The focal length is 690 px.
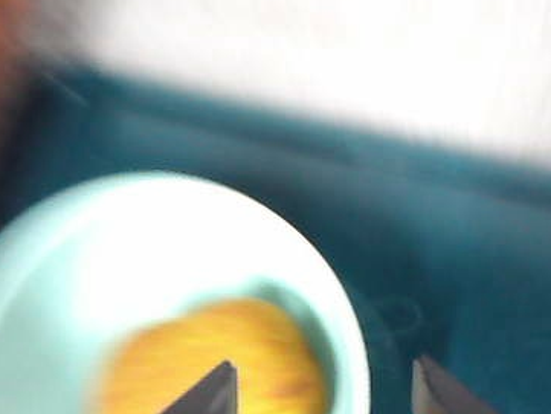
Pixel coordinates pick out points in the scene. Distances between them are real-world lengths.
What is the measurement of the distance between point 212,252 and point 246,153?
5.0 cm

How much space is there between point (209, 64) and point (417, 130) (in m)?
0.09

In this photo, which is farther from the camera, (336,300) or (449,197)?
(449,197)

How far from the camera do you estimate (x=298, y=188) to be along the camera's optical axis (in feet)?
0.87

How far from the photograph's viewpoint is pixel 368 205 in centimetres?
25.6

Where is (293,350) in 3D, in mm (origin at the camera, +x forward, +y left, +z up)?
(205, -5, -43)

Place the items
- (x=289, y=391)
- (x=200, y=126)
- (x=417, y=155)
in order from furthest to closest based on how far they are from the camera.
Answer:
1. (x=200, y=126)
2. (x=417, y=155)
3. (x=289, y=391)

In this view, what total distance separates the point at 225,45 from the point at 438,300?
0.457 feet

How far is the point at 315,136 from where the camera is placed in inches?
10.53

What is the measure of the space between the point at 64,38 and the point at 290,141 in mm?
118

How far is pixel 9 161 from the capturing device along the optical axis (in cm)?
29.8

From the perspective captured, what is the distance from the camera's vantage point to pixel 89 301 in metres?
0.23

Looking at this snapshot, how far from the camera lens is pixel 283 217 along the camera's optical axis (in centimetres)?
26.3

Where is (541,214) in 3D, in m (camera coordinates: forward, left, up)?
(0.240, -0.094, -0.003)

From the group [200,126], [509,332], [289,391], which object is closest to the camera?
[289,391]

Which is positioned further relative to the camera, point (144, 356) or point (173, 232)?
point (173, 232)

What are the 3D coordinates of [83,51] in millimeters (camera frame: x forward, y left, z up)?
(309, 83, 68)

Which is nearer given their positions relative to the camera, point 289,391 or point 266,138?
point 289,391

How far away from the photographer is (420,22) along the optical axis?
0.28m

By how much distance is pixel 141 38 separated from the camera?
30.4cm

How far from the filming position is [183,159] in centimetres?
28.0

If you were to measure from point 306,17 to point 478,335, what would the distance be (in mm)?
147

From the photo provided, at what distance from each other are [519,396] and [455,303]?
0.04 metres
